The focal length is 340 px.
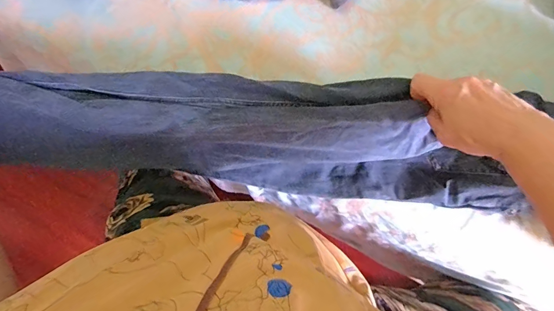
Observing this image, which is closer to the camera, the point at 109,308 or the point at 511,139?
the point at 109,308

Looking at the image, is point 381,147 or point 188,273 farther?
point 381,147

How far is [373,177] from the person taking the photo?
1.771 ft

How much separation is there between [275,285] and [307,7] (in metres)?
0.54

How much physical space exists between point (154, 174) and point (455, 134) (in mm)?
487

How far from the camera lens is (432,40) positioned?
62.5 cm

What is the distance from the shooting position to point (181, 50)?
24.11 inches

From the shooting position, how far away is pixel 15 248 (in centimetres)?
44.1

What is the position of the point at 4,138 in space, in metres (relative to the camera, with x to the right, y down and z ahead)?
(-0.340, -0.022, 0.398)

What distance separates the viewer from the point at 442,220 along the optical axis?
55.4 cm

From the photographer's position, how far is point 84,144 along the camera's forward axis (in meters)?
0.45

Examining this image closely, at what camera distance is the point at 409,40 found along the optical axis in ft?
2.05

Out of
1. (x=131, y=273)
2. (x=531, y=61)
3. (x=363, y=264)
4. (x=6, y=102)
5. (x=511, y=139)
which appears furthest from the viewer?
(x=363, y=264)

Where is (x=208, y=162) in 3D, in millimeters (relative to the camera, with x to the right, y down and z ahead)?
(-106, 11, 515)

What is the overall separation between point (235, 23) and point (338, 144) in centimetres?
33.5

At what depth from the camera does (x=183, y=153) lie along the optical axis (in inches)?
19.64

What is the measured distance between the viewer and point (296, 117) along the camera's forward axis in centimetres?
44.2

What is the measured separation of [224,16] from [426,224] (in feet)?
1.69

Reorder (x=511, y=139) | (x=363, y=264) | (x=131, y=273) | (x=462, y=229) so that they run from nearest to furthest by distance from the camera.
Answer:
(x=131, y=273)
(x=511, y=139)
(x=462, y=229)
(x=363, y=264)

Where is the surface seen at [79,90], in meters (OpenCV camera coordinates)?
(-0.262, -0.086, 0.427)

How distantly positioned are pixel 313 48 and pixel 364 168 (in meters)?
0.24

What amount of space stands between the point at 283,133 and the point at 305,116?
0.128 ft

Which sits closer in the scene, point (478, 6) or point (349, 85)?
point (349, 85)
